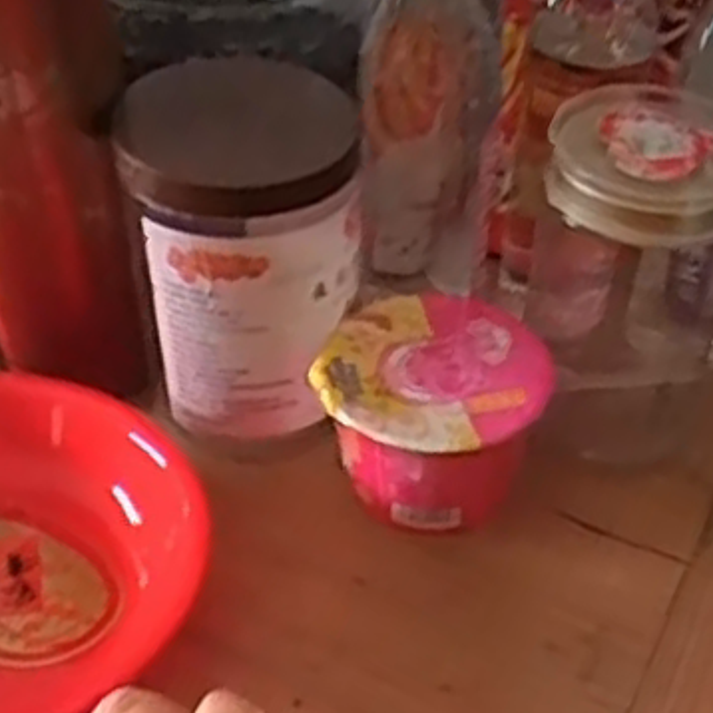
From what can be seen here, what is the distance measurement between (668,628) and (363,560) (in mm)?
135

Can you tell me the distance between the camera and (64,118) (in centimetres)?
51.9

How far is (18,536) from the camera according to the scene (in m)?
0.54

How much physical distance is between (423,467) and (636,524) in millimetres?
112

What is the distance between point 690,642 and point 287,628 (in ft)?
0.56

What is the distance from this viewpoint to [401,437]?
500mm

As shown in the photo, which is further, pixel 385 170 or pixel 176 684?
pixel 385 170

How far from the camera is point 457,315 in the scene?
1.814ft

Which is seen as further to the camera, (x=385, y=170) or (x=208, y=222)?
(x=385, y=170)

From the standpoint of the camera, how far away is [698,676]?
0.48 metres

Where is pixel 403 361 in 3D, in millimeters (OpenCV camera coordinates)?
(21, 3, 535)

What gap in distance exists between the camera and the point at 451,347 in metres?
0.54

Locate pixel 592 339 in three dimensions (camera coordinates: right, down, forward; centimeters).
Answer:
(12.1, -0.9, 62.7)

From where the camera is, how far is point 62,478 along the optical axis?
1.802ft

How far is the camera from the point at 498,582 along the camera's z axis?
52.5 cm

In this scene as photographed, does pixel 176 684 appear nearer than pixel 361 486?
Yes

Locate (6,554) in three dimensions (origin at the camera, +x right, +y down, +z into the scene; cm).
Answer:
(-14.4, 8.3, 52.6)

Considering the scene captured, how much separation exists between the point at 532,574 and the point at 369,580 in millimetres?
71

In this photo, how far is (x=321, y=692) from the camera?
484 millimetres

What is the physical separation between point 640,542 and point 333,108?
23.1cm

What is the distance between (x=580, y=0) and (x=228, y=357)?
0.24 meters
